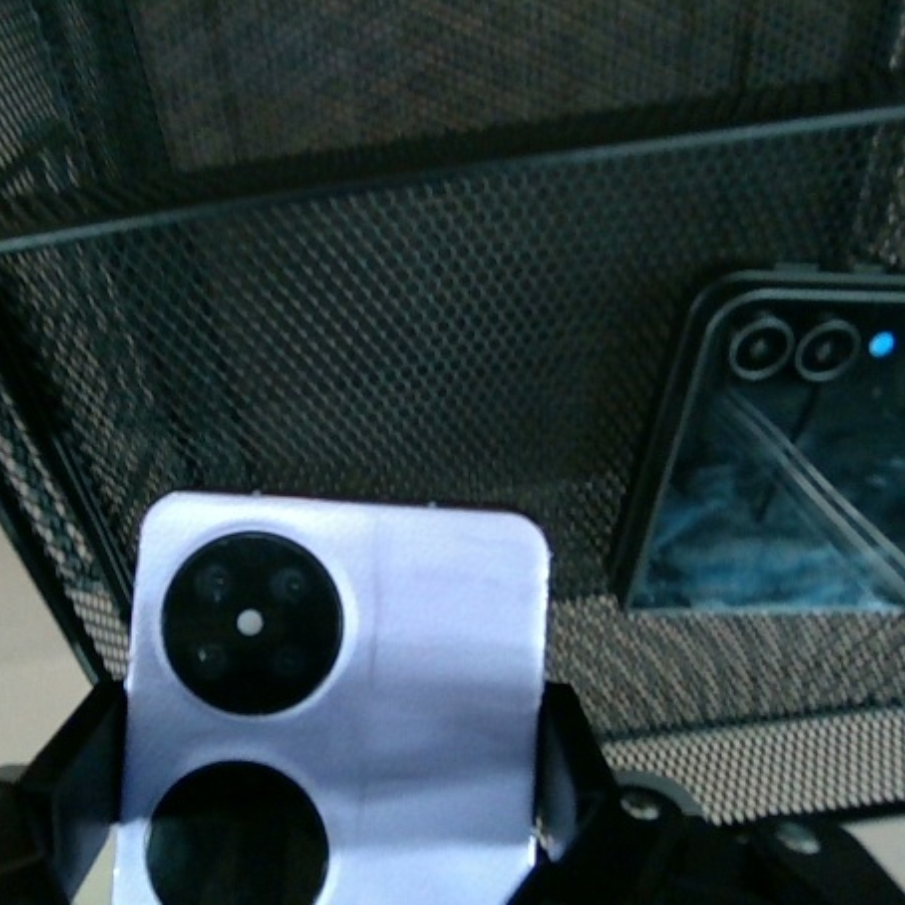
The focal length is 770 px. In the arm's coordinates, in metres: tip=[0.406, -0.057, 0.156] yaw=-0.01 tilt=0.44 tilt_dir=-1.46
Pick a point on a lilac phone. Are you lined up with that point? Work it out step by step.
Lilac phone: at (347, 636)
Spot straight below the gripper: (334, 368)
Gap right in the picture ≈ 0.002 m
Gap up in the picture ≈ 0.029 m, after correcting for the viewing angle (in raw pixels, the point is below the landing spot)
Picture right, in the arm's axes = (cos(yaw), sin(yaw)) = (cos(-0.01), sin(-0.01)) = (1.000, -0.010)
Picture up, in the arm's axes = (-sin(yaw), cos(yaw)) = (0.010, 1.000)
Move = gap right × picture right + gap up × picture up = 0.002 × (1.000, -0.010) + 0.029 × (0.010, 1.000) = (0.002, 0.029) m
New position = tip + move = (0.406, -0.057) + (0.002, 0.029) = (0.408, -0.028) m
Length of the move = √(0.002² + 0.029²) = 0.029 m
Lined up (within 0.02 m)? 0.029 ≥ 0.02, so no
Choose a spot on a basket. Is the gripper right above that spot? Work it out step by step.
Basket: at (347, 327)
Spot straight below the gripper: (334, 368)
Gap right in the picture ≈ 0.006 m
Gap up in the picture ≈ 0.017 m
Picture right, in the arm's axes = (cos(yaw), sin(yaw)) = (cos(-0.01), sin(-0.01)) = (1.000, -0.010)
Picture up, in the arm's axes = (-sin(yaw), cos(yaw)) = (0.010, 1.000)
Move = gap right × picture right + gap up × picture up = 0.006 × (1.000, -0.010) + 0.017 × (0.010, 1.000) = (0.006, 0.017) m
New position = tip + move = (0.406, -0.057) + (0.006, 0.017) = (0.412, -0.040) m
Length of the move = √(0.006² + 0.017²) = 0.018 m
Lined up (within 0.02 m)? 0.018 < 0.02, so yes
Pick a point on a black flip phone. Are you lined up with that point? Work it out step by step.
Black flip phone: at (816, 467)
Spot straight below the gripper: (334, 368)
Gap right in the picture ≈ 0.111 m
Gap up in the picture ≈ 0.036 m, after correcting for the viewing angle (in raw pixels, the point is below the landing spot)
Picture right, in the arm's axes = (cos(yaw), sin(yaw)) = (cos(-0.01), sin(-0.01)) = (1.000, -0.010)
Picture up, in the arm's axes = (-sin(yaw), cos(yaw)) = (0.010, 1.000)
Move = gap right × picture right + gap up × picture up = 0.111 × (1.000, -0.010) + 0.036 × (0.010, 1.000) = (0.111, 0.035) m
New position = tip + move = (0.406, -0.057) + (0.111, 0.035) = (0.517, -0.022) m
Length of the move = √(0.111² + 0.035²) = 0.116 m
Lined up (within 0.02 m)? 0.116 ≥ 0.02, so no
